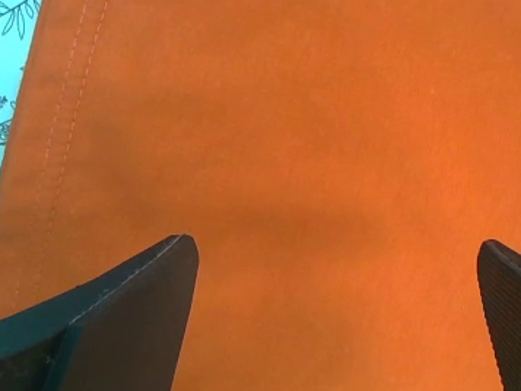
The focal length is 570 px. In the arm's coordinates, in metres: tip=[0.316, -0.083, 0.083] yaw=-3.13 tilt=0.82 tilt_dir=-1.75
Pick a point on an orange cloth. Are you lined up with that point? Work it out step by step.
Orange cloth: pixel (346, 54)
Spot straight below the gripper: (298, 217)
Error right in the image: about 0.018 m
Error up in the image: about 0.060 m
Image right, in the arm's axes = (cos(yaw), sin(yaw)) = (cos(-3.13), sin(-3.13)) = (-1.000, -0.012)
Image up, in the arm's axes = (-sin(yaw), cos(yaw)) = (0.012, -1.000)
Move = error right * image right + error up * image up = 0.018 * (-1.000, -0.012) + 0.060 * (0.012, -1.000) = (-0.017, -0.060) m
Target = tip + move = (0.316, -0.083) + (-0.017, -0.060) = (0.299, -0.143) m
Distance to move = sqrt((-0.017)^2 + (-0.060)^2) = 0.062 m
Lined up (within 0.02 m)? 0.062 >= 0.02, so no
